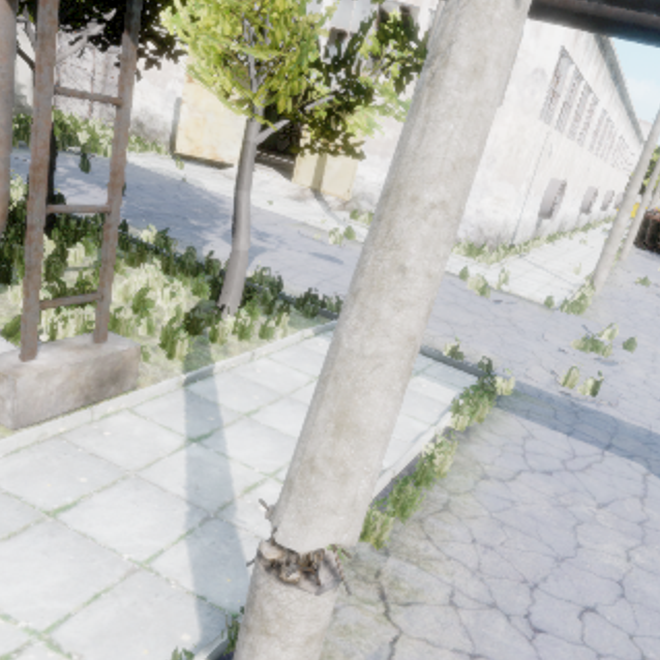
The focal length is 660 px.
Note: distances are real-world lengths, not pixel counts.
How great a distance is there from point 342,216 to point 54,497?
22054 millimetres

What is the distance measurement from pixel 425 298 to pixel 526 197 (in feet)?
90.3

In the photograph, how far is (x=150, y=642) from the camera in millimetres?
4711

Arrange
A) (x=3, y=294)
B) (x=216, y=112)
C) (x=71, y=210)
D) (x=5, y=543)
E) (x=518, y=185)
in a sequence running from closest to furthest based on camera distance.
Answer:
(x=5, y=543) → (x=71, y=210) → (x=3, y=294) → (x=518, y=185) → (x=216, y=112)

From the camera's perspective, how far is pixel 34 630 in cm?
464

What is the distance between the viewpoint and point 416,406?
32.9ft

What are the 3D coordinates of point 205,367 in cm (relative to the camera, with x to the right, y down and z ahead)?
(-166, 55, 930)

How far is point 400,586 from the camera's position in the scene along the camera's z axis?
585 cm

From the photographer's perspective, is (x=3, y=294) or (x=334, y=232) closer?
(x=3, y=294)

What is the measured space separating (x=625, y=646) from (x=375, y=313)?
4.57 m

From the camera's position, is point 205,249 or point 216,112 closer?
point 205,249

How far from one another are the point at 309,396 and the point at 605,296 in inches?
728

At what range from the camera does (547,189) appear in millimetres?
32530

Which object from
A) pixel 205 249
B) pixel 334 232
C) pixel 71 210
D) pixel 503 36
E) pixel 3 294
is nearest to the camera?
pixel 503 36

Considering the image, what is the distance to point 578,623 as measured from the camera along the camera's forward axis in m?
5.83

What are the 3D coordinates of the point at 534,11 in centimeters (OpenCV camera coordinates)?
(160, -242, 523)

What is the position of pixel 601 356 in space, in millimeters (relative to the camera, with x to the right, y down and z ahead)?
(6665, 687, 15649)

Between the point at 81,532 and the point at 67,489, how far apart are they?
0.67 m

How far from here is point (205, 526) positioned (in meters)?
6.14

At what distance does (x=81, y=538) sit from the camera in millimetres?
5642

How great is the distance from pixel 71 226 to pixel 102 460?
29.8 ft

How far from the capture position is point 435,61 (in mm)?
3211

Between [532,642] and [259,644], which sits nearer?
[259,644]
